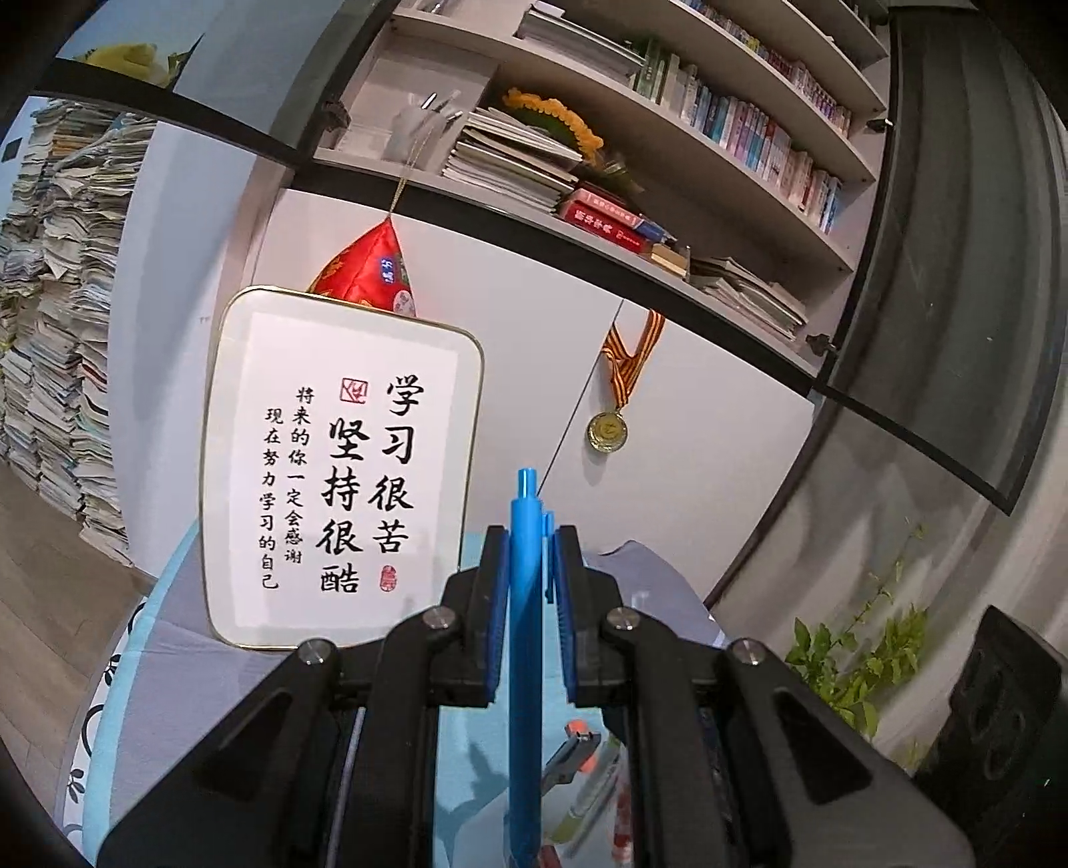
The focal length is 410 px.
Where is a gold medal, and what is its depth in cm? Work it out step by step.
Position in the image: (606, 432)
Endpoints: (589, 441), (625, 423)
Size in pixels = √((625 − 589)² + (441 − 423)²) = 40 px
Real size ≈ 6.4 cm
Distance from the camera = focal length × real size / size in pixels = 410 × 6.4 / 40 = 65.6 cm
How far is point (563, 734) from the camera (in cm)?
24.7
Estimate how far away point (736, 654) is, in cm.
6.4
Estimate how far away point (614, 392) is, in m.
0.594
